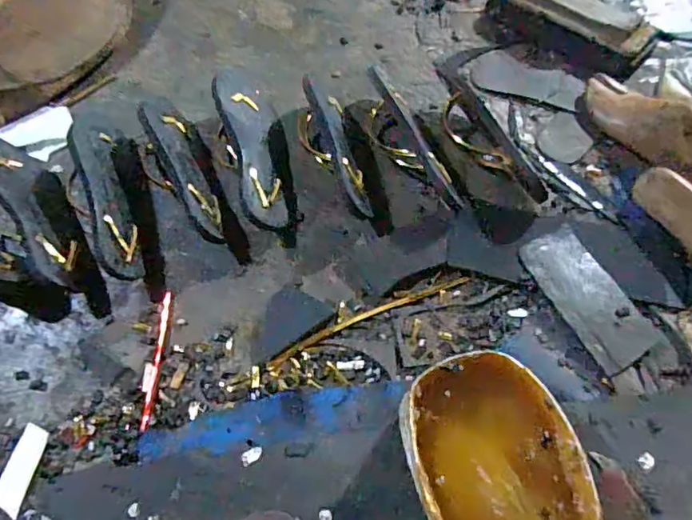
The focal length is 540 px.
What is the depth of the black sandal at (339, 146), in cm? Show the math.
Opposite edges: (315, 82), (357, 211)
Physical size ≈ 17.1 cm
Apparent size = sqrt((357 - 315)^2 + (211 - 82)^2) = 136 px
Depth = focal length * physical size / apparent size = 540 * 17.1 / 136 = 67.9 cm
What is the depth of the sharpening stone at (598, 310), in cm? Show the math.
Opposite edges: (539, 236), (638, 359)
Physical size ≈ 18.6 cm
Apparent size = sqrt((638 - 539)^2 + (359 - 236)^2) = 158 px
Depth = focal length * physical size / apparent size = 540 * 18.6 / 158 = 63.6 cm
